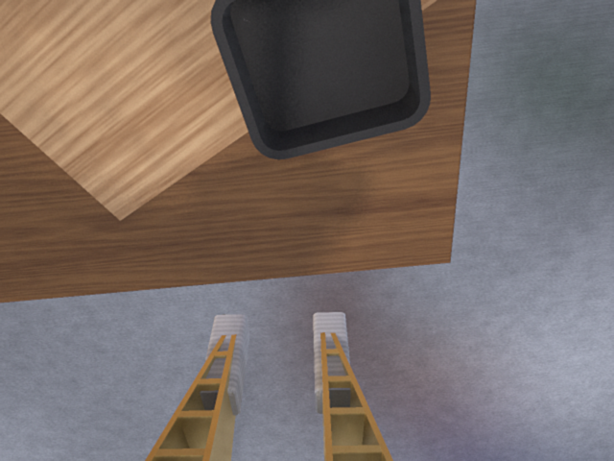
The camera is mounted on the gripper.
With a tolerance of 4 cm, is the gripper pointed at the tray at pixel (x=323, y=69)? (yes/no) yes
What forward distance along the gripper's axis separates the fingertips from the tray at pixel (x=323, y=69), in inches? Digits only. 8.9
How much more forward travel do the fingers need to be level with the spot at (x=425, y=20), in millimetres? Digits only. 232
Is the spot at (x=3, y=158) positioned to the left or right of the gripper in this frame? left
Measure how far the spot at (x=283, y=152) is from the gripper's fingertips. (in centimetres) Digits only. 19.0
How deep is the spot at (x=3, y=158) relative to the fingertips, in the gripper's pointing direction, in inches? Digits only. 8.9
